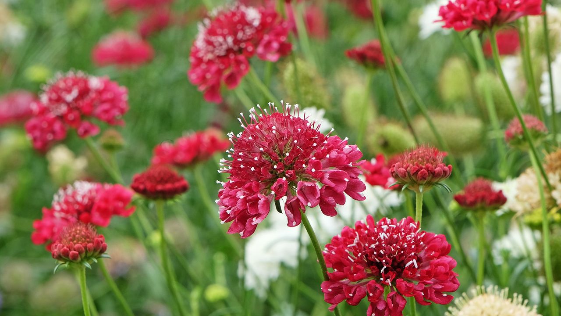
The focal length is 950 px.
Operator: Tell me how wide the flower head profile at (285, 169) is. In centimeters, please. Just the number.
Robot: 5.3
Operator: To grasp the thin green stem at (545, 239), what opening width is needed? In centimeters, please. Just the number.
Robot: 0.2
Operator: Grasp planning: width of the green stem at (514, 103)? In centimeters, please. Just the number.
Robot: 0.2
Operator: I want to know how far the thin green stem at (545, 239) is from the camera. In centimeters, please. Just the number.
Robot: 38.8
